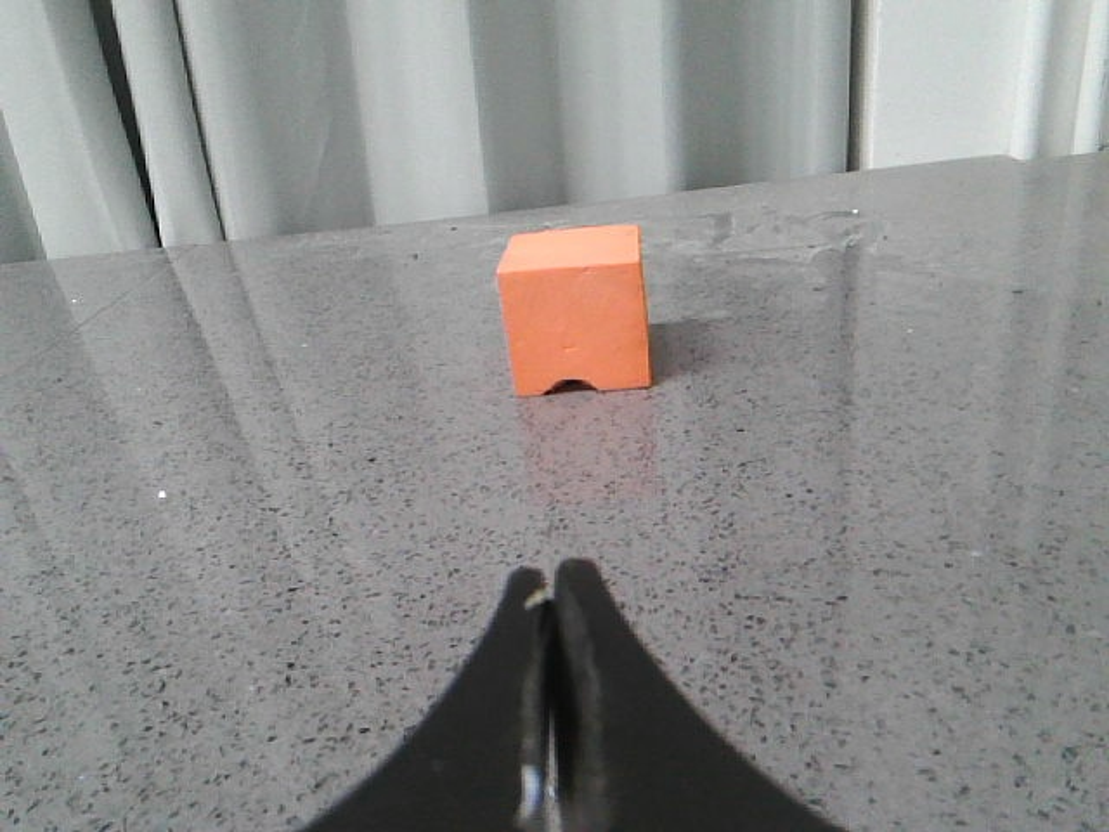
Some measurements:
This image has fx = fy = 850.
The orange cube is how far from the camera? (in centimetres) Round it. Digits only.

36

